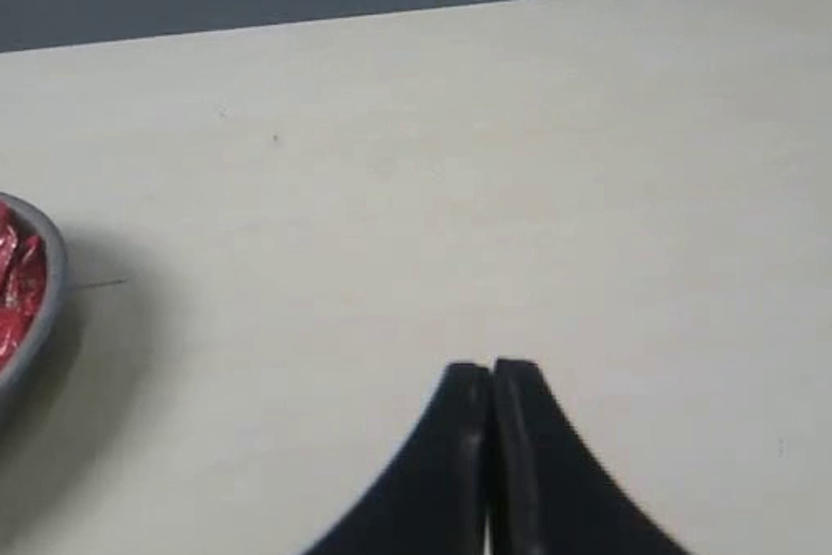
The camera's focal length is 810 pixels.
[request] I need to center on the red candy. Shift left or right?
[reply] My answer: left.
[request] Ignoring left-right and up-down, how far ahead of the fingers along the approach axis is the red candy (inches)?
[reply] About 9.4 inches.
